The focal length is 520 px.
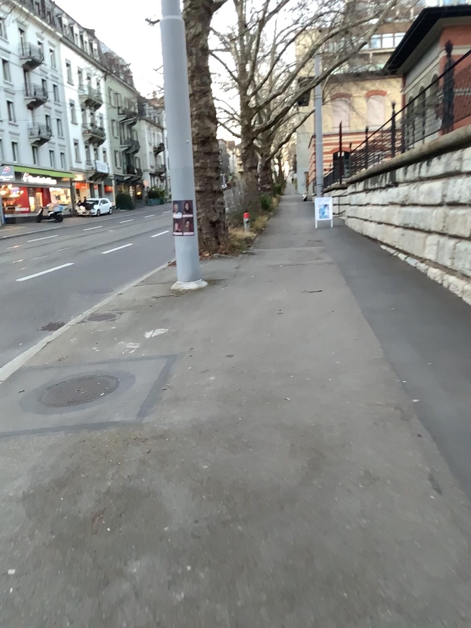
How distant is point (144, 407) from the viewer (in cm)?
403

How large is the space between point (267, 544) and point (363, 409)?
1.57 m

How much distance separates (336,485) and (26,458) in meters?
2.01

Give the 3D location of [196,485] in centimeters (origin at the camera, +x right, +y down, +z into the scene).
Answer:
(-21, 99, 288)

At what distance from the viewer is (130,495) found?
9.34 ft

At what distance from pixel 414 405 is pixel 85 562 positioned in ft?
7.85

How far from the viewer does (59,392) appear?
4516 mm

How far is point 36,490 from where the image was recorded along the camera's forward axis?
9.80 feet

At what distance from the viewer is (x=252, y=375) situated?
4.49 metres

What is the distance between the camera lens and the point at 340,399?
3865 millimetres

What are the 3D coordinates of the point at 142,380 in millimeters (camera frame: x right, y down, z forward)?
(-815, 646, 4586)

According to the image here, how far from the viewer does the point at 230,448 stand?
3.27m

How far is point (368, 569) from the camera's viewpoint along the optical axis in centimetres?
215

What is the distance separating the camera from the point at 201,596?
2.07 metres

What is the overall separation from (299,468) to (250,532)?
24.6 inches

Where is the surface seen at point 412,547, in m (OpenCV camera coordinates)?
(0.77, 1.04, 2.26)

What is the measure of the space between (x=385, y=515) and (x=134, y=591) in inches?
47.1
